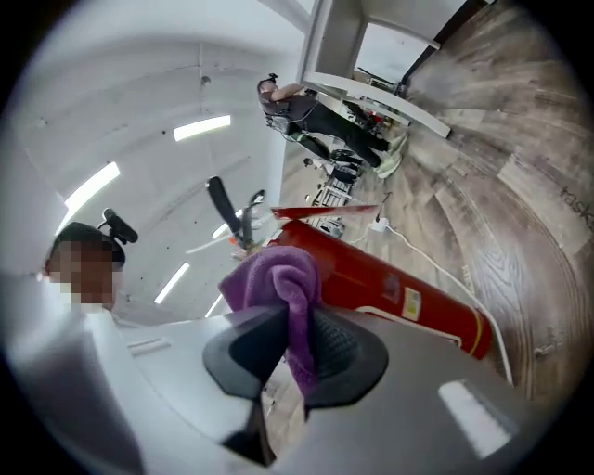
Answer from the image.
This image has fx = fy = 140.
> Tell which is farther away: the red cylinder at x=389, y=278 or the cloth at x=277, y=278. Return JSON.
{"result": "red cylinder"}
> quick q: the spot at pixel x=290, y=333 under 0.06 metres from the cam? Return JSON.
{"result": false}
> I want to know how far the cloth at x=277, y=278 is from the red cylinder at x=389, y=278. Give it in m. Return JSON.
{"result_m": 0.12}
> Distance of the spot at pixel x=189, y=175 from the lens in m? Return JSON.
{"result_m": 2.54}
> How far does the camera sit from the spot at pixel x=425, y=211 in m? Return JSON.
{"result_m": 0.46}
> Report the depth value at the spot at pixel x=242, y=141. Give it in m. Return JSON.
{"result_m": 3.40}
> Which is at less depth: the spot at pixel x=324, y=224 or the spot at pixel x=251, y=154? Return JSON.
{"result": "spot at pixel x=324, y=224"}
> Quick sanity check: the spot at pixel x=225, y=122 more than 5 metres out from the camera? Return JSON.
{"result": false}
